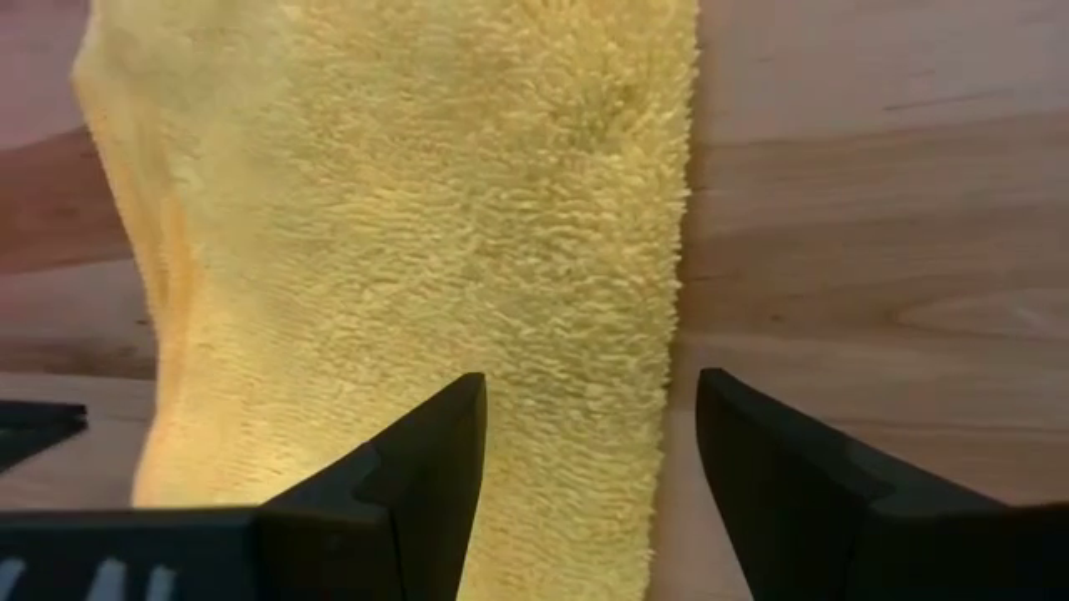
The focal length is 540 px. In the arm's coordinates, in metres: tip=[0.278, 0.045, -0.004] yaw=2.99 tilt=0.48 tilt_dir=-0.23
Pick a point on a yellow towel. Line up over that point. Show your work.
Yellow towel: pixel (395, 161)
Going straight down, the gripper lands at: (608, 381)
Offset right in the image ≈ -0.052 m
Offset up in the image ≈ 0.044 m
Image right, in the arm's axes = (cos(yaw), sin(yaw)) = (cos(2.99), sin(2.99)) = (-0.989, 0.151)
Image up, in the arm's axes = (-sin(yaw), cos(yaw)) = (-0.151, -0.989)
Move = offset right × image right + offset up × image up = -0.052 × (-0.989, 0.151) + 0.044 × (-0.151, -0.989) = (0.045, -0.051) m
Goal = tip + move = (0.278, 0.045) + (0.045, -0.051) = (0.323, -0.006) m
Length of the move = √(0.045² + (-0.051)²) = 0.068 m
Already lined up (within 0.02 m)? 0.068 ≥ 0.02, so no
